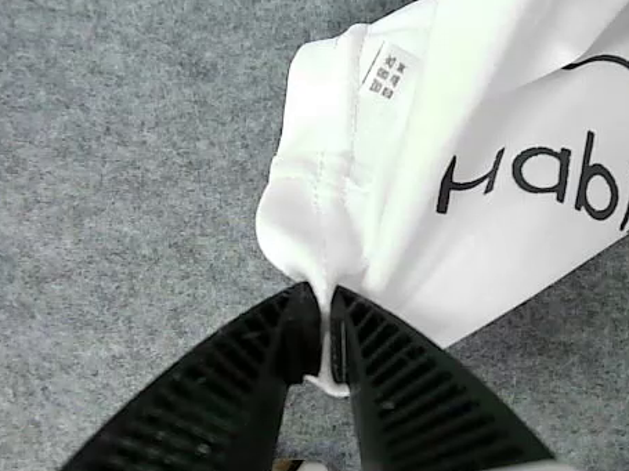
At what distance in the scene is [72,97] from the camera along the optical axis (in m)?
0.220

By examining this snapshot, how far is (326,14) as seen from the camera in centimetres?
20.3

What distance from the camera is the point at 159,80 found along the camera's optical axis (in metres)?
0.216

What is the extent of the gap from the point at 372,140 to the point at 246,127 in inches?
2.74

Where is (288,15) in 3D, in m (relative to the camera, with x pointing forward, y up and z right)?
(0.204, 0.073, -0.009)

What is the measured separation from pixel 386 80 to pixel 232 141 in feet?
0.245

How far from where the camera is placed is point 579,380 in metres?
0.261

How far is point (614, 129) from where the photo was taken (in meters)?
0.180

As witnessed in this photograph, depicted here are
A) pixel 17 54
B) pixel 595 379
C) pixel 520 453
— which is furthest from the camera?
pixel 595 379

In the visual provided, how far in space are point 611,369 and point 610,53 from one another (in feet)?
0.460

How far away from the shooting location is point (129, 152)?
0.228 meters

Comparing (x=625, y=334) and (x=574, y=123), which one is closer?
(x=574, y=123)

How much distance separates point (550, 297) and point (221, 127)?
5.61 inches

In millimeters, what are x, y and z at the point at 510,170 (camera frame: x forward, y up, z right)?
(175, 18, 56)

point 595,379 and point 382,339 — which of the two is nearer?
point 382,339

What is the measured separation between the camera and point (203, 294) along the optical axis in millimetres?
252

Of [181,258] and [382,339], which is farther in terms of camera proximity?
[181,258]

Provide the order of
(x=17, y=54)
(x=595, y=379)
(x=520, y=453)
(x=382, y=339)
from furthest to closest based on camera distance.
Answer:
(x=595, y=379), (x=17, y=54), (x=382, y=339), (x=520, y=453)

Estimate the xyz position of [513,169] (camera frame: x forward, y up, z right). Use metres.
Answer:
(0.175, 0.019, 0.056)

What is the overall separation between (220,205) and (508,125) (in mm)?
111

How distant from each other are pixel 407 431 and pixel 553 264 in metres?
0.109

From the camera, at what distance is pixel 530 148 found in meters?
0.175

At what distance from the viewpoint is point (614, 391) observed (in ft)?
0.861
